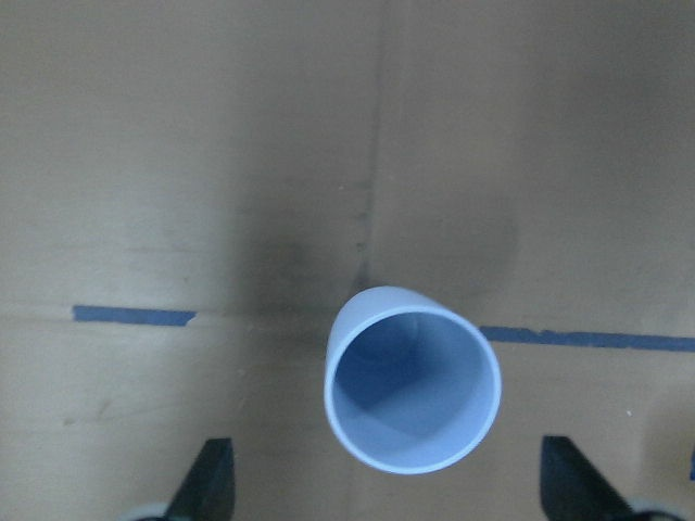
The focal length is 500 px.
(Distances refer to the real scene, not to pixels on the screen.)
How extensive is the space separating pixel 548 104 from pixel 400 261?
0.133 metres

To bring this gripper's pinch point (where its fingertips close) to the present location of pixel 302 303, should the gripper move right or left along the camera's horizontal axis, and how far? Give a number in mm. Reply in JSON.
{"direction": "left", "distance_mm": 43}

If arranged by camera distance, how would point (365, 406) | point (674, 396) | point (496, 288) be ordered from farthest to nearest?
point (674, 396) → point (496, 288) → point (365, 406)

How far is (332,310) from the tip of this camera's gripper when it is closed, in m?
0.163

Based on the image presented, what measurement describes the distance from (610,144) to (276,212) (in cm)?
21.4

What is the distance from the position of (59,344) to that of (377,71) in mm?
257

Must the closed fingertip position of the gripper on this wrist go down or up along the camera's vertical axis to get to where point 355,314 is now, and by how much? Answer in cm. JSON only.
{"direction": "up", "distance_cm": 3.1}

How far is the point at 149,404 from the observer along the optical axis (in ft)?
1.049

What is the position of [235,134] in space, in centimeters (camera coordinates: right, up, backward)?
(-7.0, 7.5, -29.9)

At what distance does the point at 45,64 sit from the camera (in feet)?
0.936

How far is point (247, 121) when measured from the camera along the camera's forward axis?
0.298 metres

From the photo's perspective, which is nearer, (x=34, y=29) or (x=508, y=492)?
(x=34, y=29)

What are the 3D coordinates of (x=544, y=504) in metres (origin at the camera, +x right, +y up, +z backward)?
(0.055, -0.070, -0.143)

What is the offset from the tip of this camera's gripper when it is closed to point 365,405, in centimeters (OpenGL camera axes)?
(-0.5, -2.1, -11.2)

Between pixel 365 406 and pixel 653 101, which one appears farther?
pixel 653 101

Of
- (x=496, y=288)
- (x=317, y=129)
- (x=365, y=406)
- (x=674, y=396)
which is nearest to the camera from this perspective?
(x=365, y=406)

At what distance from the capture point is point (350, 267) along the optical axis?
1.035 feet

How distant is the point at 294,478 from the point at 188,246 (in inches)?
6.60

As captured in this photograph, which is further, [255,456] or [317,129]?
[255,456]

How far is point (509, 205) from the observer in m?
0.317

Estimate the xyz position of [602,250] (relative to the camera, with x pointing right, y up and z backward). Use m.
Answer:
(0.162, 0.006, -0.326)

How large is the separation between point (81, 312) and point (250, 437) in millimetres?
132

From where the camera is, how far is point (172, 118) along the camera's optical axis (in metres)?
0.295

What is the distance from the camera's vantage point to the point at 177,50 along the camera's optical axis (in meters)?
0.289

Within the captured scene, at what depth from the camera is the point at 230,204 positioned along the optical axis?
305mm

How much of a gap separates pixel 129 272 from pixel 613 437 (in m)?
0.339

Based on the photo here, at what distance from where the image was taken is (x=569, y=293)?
1.077ft
